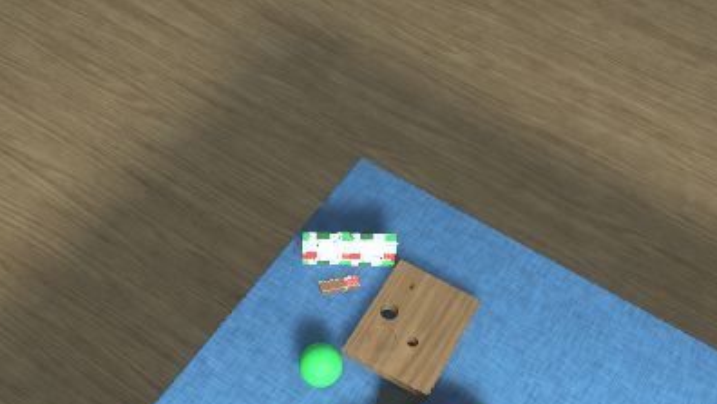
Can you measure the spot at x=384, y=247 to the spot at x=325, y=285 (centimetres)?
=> approximately 10.0 centimeters
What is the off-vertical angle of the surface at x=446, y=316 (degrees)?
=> approximately 90°
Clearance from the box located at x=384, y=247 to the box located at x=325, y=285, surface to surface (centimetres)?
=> approximately 2.2 centimeters
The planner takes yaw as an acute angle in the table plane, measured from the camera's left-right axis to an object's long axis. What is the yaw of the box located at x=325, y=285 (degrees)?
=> approximately 14°
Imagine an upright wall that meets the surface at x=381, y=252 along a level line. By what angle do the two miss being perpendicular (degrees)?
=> approximately 89°
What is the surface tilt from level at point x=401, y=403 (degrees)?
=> approximately 0°
